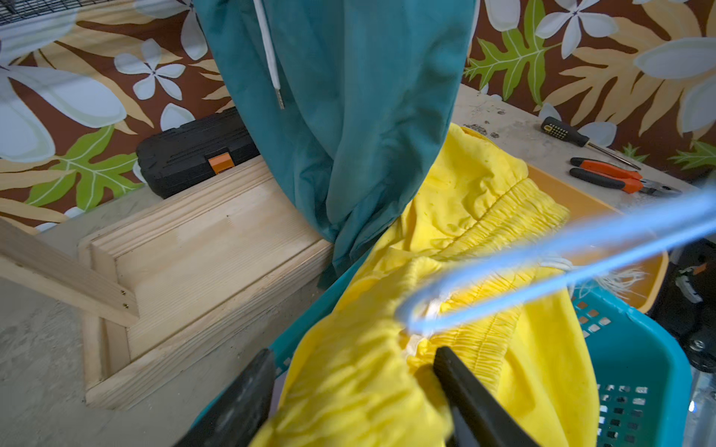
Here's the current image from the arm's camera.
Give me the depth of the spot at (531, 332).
23.8 centimetres.

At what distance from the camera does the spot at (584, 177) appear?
47.0 centimetres.

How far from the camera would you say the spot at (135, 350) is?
31.7 centimetres.

